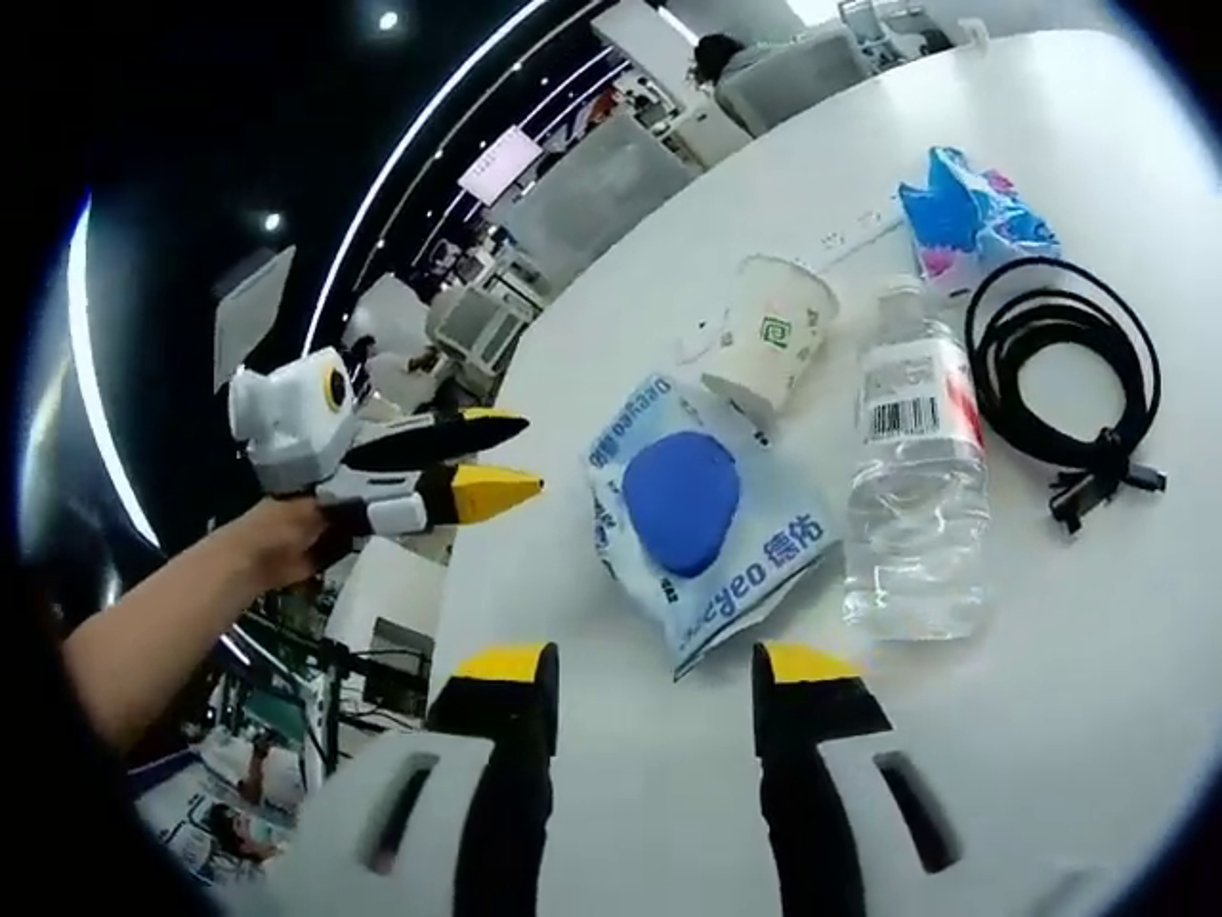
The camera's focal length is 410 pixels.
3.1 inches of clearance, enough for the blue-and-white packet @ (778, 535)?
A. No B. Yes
A.
